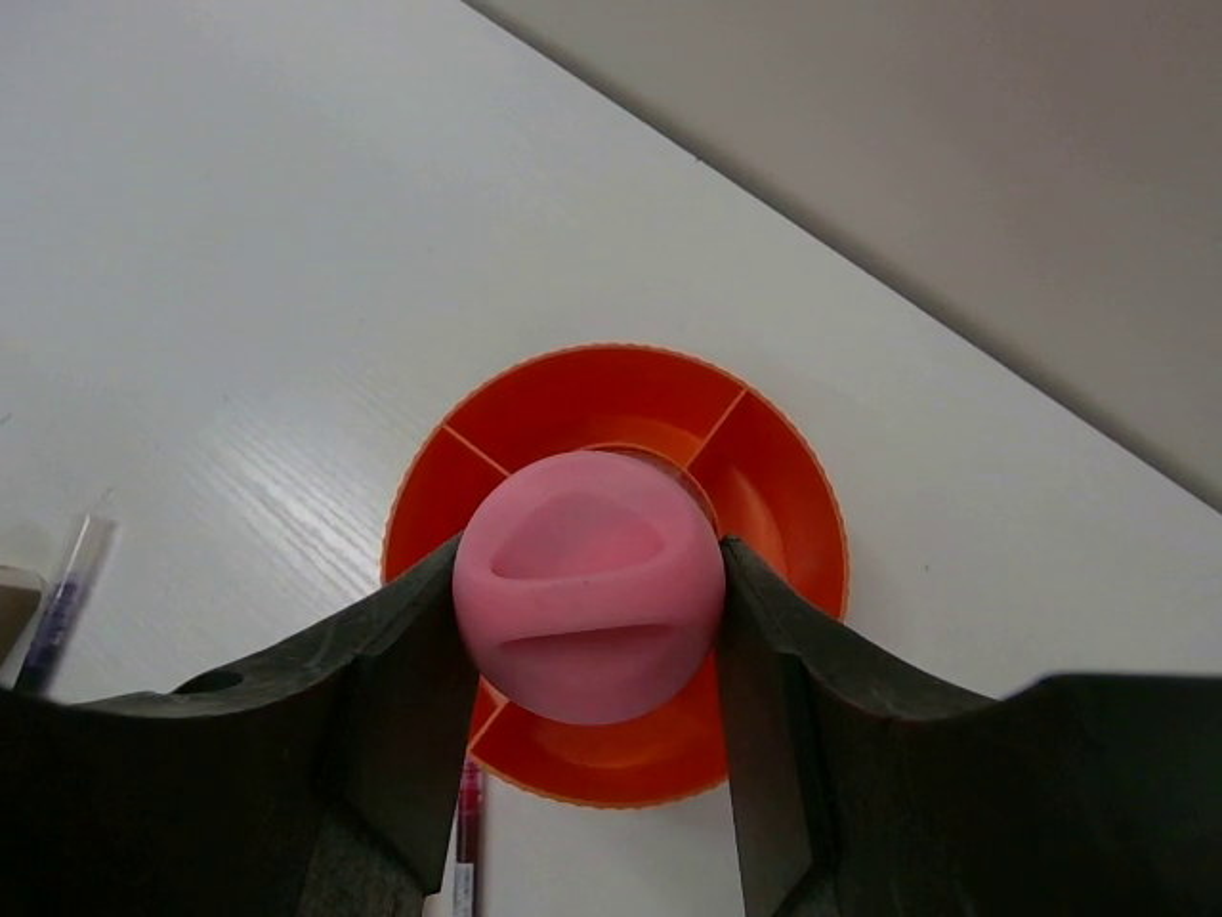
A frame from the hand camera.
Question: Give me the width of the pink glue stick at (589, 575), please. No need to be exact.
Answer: 43 mm

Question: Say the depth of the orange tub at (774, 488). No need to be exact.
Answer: 279 mm

